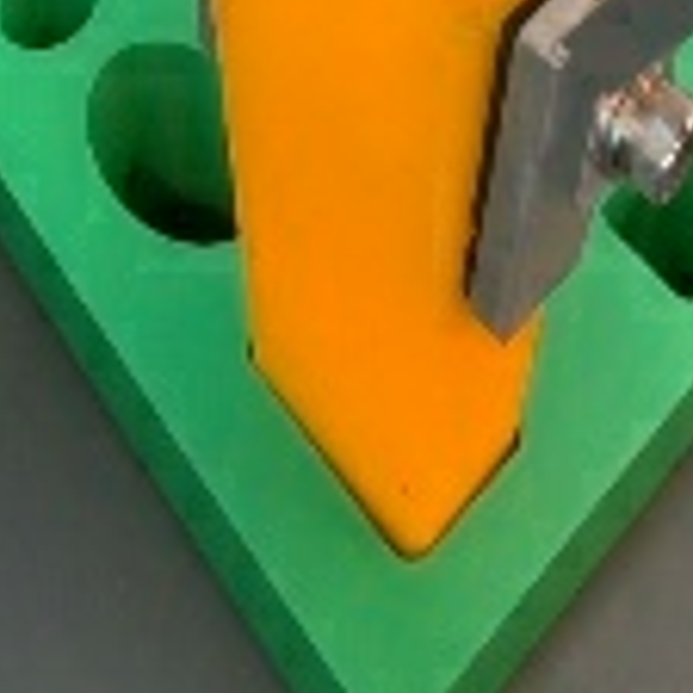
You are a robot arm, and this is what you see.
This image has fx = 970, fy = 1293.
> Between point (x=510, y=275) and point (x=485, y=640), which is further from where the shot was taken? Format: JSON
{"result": "point (x=485, y=640)"}
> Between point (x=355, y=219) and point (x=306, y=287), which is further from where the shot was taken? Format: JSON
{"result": "point (x=306, y=287)"}
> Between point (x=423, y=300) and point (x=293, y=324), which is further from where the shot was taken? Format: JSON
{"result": "point (x=293, y=324)"}
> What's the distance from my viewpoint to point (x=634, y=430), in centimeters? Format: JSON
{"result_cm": 19.8}
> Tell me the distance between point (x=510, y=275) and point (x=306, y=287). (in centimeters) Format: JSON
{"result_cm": 4.8}
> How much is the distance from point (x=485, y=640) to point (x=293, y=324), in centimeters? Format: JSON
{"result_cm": 5.7}
